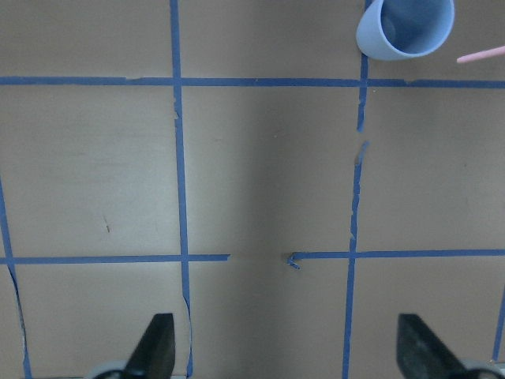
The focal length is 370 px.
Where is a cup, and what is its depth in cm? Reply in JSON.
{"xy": [397, 29], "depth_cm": 46.2}
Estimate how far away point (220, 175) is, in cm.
49.7
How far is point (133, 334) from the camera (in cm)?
54.3
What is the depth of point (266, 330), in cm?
55.3
